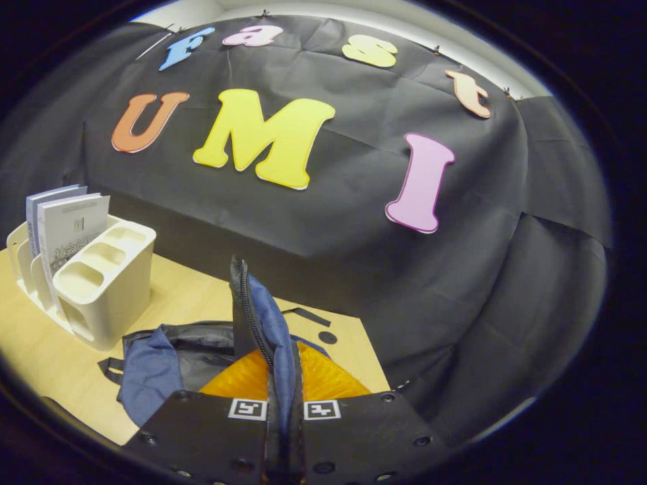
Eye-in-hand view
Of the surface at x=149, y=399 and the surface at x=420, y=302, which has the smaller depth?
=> the surface at x=149, y=399
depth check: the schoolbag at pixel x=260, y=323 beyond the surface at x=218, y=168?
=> no
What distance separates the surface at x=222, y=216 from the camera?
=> 22.5 inches
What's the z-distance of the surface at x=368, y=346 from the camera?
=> 22.3 inches
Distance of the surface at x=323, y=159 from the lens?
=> 22.0 inches
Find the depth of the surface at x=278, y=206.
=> 22.7 inches
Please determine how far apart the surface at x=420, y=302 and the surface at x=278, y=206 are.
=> 21.4 inches
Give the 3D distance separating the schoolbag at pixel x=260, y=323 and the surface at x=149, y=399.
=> 10.4 inches
